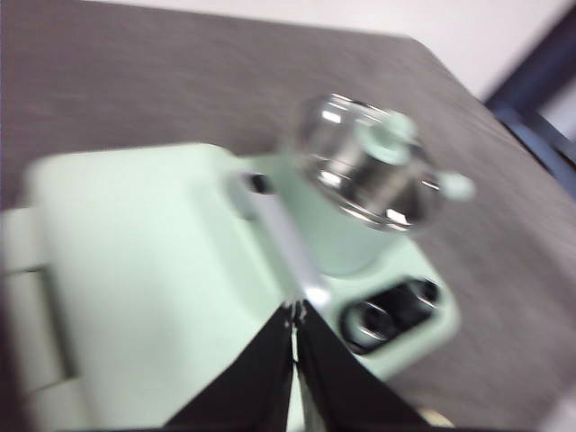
**Question:** Estimate depth: point <373, 155>. Answer in inches. Roughly is fine.
**Answer:** 13 in

**Question:** Estimate depth: point <137, 107>. Answer in inches. Roughly is fine.
**Answer:** 20 in

**Question:** Is point <216, 75> or point <369, 319> the nearer one?
**Answer:** point <369, 319>

**Question:** Of point <47, 331> and point <394, 155>, which has the smaller depth?
**Answer:** point <47, 331>

**Question:** Estimate, in the real 3D scene, the distance from point <369, 319> to point <216, 75>. Answer in inches. Roughly is fine.
**Answer:** 17 in

**Question:** Point <267, 285> — depth? Answer in inches. Roughly is fine.
**Answer:** 12 in

**Question:** how far apart point <394, 155> and point <137, 107>
Answer in inches. Roughly is fine.
**Answer:** 13 in

